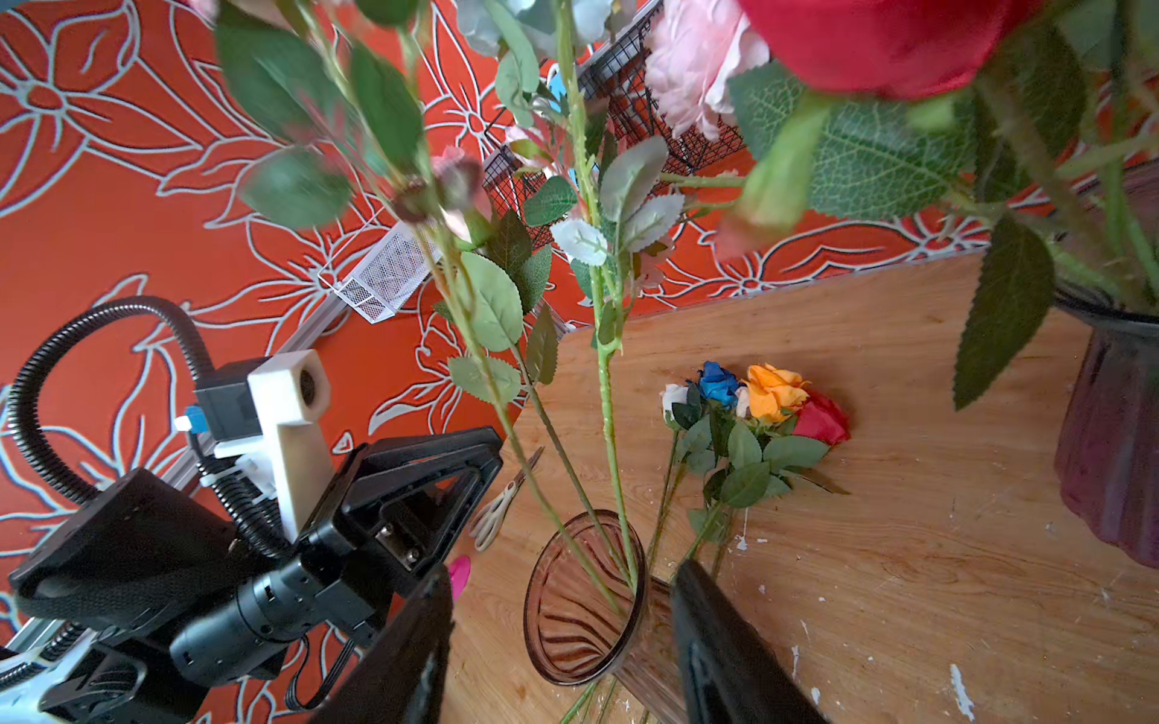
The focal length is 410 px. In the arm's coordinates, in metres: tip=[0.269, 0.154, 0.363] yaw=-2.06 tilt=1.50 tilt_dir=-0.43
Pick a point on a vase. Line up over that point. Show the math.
Vase: pixel (589, 639)
Going straight down, the gripper lands: below the picture
Gap right in the picture ~ -0.115 m
Gap up in the picture ~ 0.078 m
Picture right, in the arm's axes = (cos(yaw), sin(yaw)) = (cos(-2.06), sin(-2.06)) = (-0.470, -0.883)
Picture up, in the arm's axes = (-sin(yaw), cos(yaw)) = (0.883, -0.470)
Move = gap right * picture right + gap up * picture up = -0.115 * (-0.470, -0.883) + 0.078 * (0.883, -0.470) = (0.123, 0.065) m
New position = tip + move = (0.269, 0.154) + (0.123, 0.065) = (0.392, 0.219) m
Length of the move = sqrt(0.123**2 + 0.065**2) = 0.139 m
Lined up before moving (within 0.02 m)? 0.139 >= 0.02, so no
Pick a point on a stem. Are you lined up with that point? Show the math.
Stem: pixel (601, 523)
Going straight down, the gripper lands: below the picture
Gap right in the picture ~ -0.077 m
Gap up in the picture ~ 0.126 m
Picture right, in the arm's axes = (cos(yaw), sin(yaw)) = (cos(-2.06), sin(-2.06)) = (-0.470, -0.883)
Picture up, in the arm's axes = (-sin(yaw), cos(yaw)) = (0.883, -0.470)
Move = gap right * picture right + gap up * picture up = -0.077 * (-0.470, -0.883) + 0.126 * (0.883, -0.470) = (0.147, 0.009) m
New position = tip + move = (0.269, 0.154) + (0.147, 0.009) = (0.416, 0.163) m
Length of the move = sqrt(0.147**2 + 0.009**2) = 0.147 m
Lined up (within 0.02 m)? 0.147 >= 0.02, so no
